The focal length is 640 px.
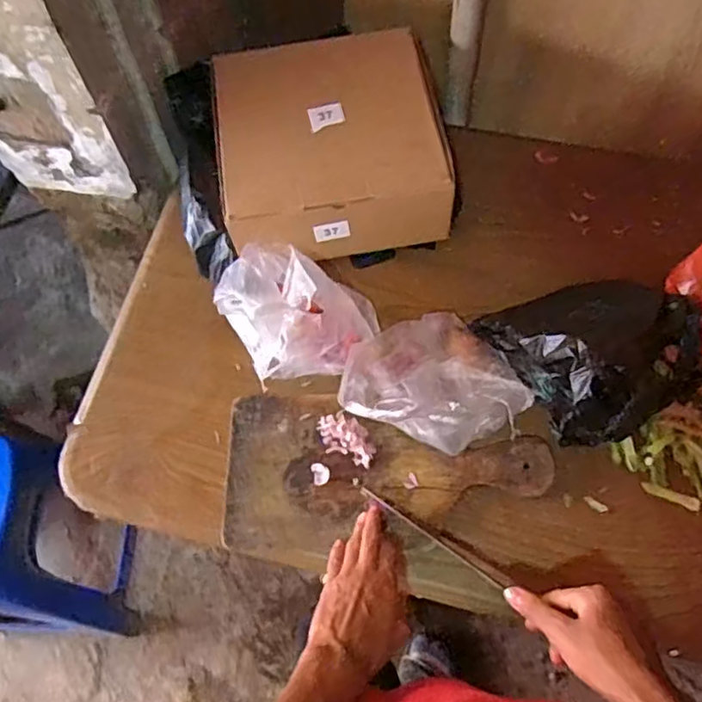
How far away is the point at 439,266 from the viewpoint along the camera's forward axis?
0.82 metres

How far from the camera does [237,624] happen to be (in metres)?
1.32

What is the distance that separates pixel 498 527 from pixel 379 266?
34.4cm

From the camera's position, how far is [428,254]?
0.82 m

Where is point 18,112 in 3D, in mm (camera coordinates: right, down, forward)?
(-393, -282, 754)

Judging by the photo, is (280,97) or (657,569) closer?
(657,569)

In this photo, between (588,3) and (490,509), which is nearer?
(490,509)

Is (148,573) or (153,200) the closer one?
(153,200)

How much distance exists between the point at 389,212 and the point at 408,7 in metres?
0.34

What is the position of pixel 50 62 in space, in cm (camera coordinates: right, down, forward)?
(-31.4, -30.1, 66.7)

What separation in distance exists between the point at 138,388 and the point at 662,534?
23.89 inches

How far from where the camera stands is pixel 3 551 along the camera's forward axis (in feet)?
3.08

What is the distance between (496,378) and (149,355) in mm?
413

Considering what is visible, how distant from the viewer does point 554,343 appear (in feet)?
2.05

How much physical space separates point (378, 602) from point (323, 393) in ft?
0.81

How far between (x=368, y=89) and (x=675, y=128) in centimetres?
47.9

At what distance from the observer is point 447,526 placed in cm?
67.5

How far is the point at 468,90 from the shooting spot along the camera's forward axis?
0.91m

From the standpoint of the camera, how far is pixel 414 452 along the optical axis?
0.70 meters

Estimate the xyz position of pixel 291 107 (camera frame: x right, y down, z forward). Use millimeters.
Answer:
(-72, -293, 770)

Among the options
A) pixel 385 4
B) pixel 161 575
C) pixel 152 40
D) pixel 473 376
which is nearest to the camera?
pixel 473 376

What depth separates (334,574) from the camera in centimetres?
60.1

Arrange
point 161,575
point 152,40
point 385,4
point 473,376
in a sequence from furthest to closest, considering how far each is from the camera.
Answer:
point 161,575, point 385,4, point 152,40, point 473,376
